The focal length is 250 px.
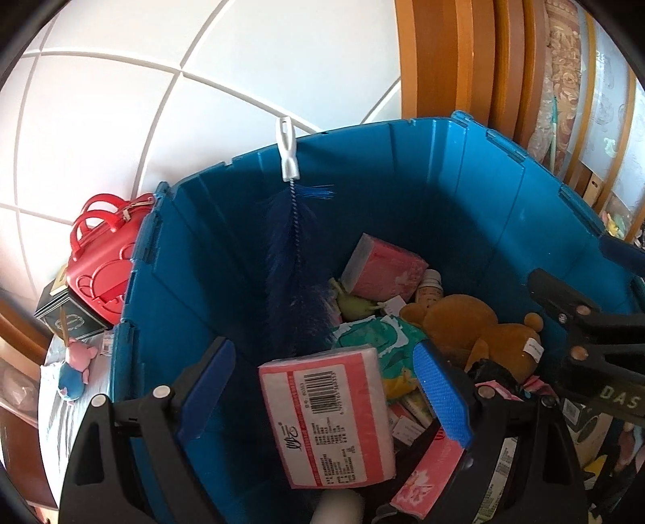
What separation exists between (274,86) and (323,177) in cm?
28.4

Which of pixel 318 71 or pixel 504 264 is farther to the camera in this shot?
pixel 318 71

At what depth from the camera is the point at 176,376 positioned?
5.43 inches

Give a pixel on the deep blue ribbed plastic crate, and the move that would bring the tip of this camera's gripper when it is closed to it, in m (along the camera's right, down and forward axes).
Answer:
(444,210), offset (0.189, -0.131, 0.214)

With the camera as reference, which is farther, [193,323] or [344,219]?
[344,219]

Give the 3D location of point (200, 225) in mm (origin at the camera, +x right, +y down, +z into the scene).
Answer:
(-144, -55, 265)

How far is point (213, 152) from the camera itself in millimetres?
439

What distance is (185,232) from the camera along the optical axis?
0.226 metres

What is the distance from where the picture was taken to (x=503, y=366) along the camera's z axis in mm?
187

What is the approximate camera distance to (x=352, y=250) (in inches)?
14.82

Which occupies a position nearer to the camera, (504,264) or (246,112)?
(504,264)

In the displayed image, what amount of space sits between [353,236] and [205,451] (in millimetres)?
319

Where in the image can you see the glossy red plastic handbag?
(107,258)

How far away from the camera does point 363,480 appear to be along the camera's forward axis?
0.441 feet

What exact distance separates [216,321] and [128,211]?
1.057ft

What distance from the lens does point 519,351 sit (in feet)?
0.600

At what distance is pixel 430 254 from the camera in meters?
0.416

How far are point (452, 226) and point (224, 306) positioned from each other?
0.336 metres

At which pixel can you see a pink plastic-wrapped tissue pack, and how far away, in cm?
(327, 419), 14.9 cm

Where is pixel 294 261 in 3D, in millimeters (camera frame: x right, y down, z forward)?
(-24, -9, 216)
